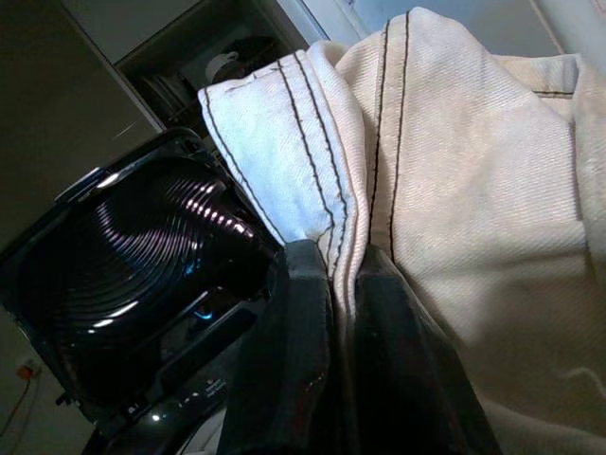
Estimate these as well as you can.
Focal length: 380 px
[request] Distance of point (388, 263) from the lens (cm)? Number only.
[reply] 7.7
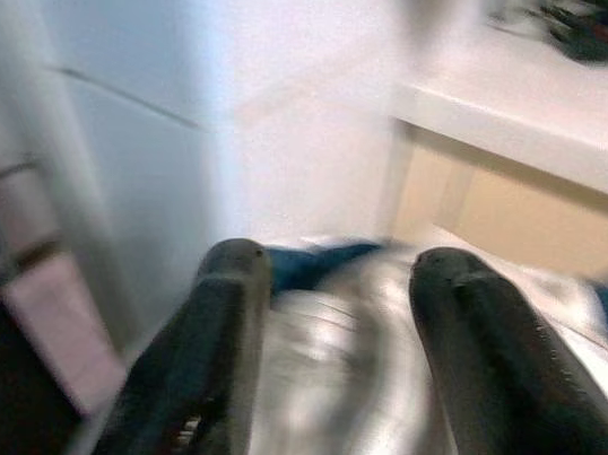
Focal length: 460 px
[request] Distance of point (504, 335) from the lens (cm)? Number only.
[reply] 6.7
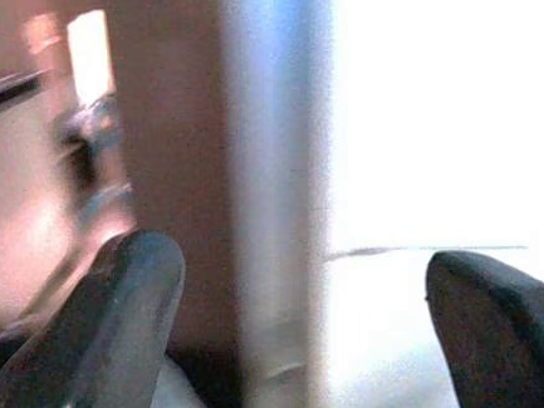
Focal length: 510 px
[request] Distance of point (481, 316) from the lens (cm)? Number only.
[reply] 8.2
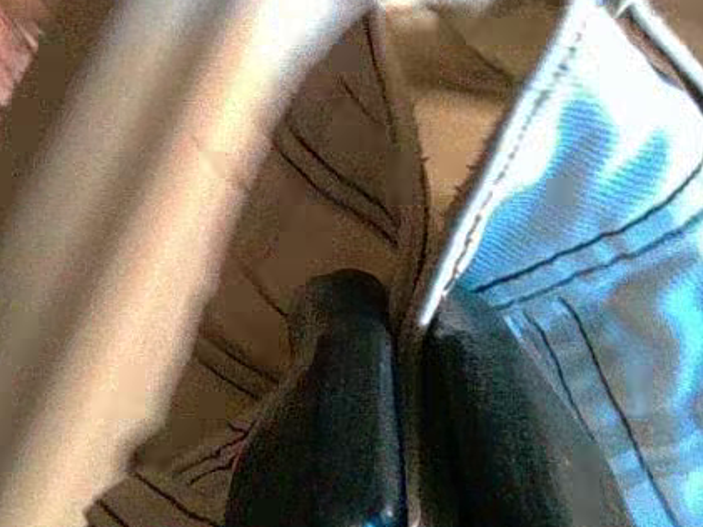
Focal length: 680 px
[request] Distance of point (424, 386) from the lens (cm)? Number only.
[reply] 7.8
